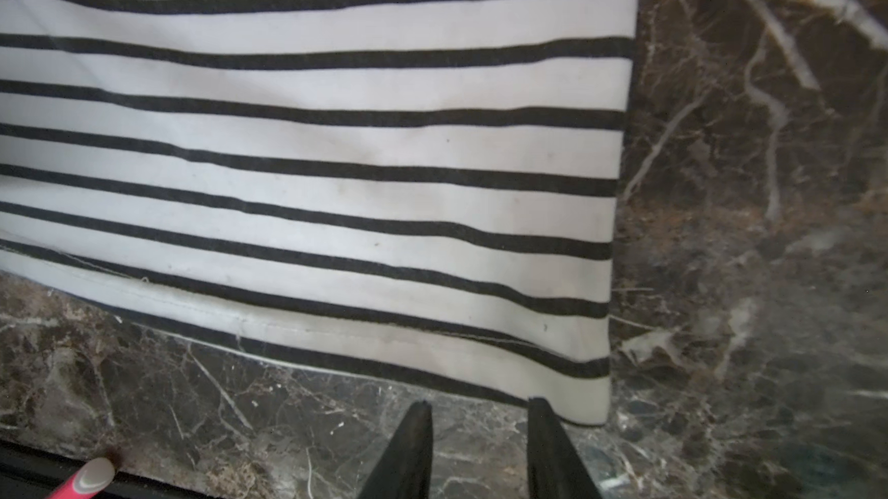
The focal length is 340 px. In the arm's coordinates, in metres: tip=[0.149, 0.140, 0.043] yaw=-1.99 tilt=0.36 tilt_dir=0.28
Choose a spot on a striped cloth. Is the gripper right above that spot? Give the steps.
Striped cloth: pixel (308, 120)
Going straight down, the gripper lands at: (499, 348)
Error right in the picture ~ -0.070 m
Error up in the picture ~ 0.078 m
Picture right, in the arm's axes = (cos(yaw), sin(yaw)) = (cos(-1.99), sin(-1.99)) = (-0.407, -0.913)
Picture up, in the arm's axes = (-sin(yaw), cos(yaw)) = (0.913, -0.407)
Move = error right * picture right + error up * picture up = -0.070 * (-0.407, -0.913) + 0.078 * (0.913, -0.407) = (0.100, 0.032) m
Goal = tip + move = (0.149, 0.140) + (0.100, 0.032) = (0.249, 0.172) m
Distance to move = sqrt(0.100**2 + 0.032**2) = 0.105 m
Lined up (within 0.02 m)? 0.105 >= 0.02, so no
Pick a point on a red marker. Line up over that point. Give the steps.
Red marker: pixel (94, 475)
Going straight down, the gripper lands at: (499, 348)
Error right in the picture ~ -0.218 m
Error up in the picture ~ -0.091 m
Picture right, in the arm's axes = (cos(yaw), sin(yaw)) = (cos(-1.99), sin(-1.99)) = (-0.407, -0.913)
Picture up, in the arm's axes = (-sin(yaw), cos(yaw)) = (0.913, -0.407)
Move = error right * picture right + error up * picture up = -0.218 * (-0.407, -0.913) + (-0.091) * (0.913, -0.407) = (0.006, 0.236) m
Goal = tip + move = (0.149, 0.140) + (0.006, 0.236) = (0.155, 0.376) m
Distance to move = sqrt(0.006**2 + 0.236**2) = 0.236 m
Lined up before the move (within 0.02 m)? 0.236 >= 0.02, so no
